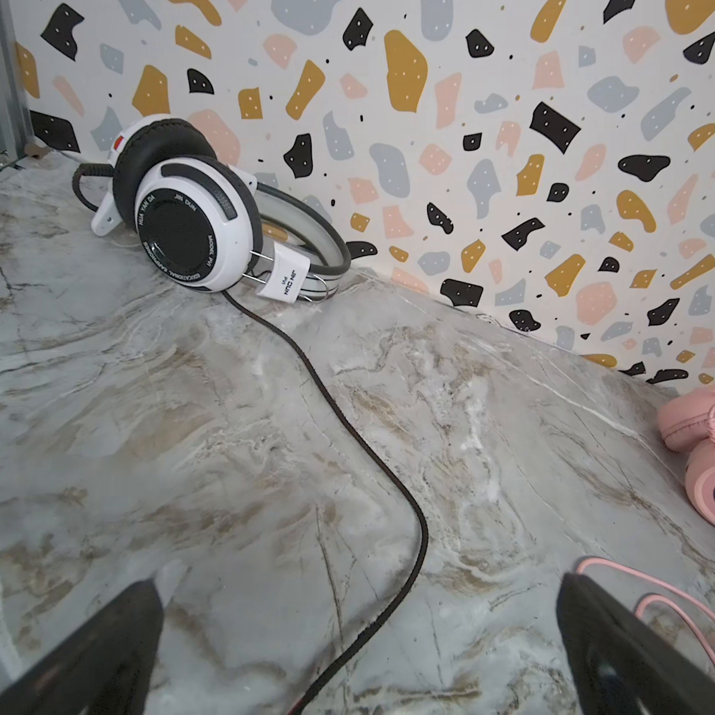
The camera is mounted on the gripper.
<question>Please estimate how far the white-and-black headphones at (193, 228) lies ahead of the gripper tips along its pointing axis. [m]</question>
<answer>About 0.259 meters</answer>
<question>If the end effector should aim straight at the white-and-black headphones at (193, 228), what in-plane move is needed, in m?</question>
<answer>0.123 meters to the left, 0.045 meters up</answer>
